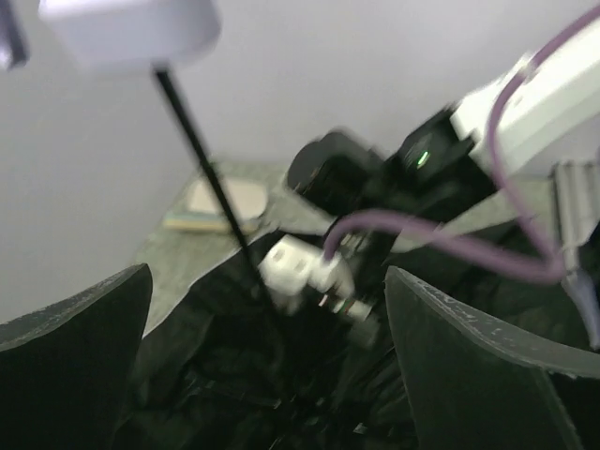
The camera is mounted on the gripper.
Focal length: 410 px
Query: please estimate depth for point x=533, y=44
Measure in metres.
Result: 0.595
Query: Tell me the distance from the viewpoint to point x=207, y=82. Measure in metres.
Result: 0.819
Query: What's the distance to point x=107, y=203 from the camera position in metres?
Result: 0.691
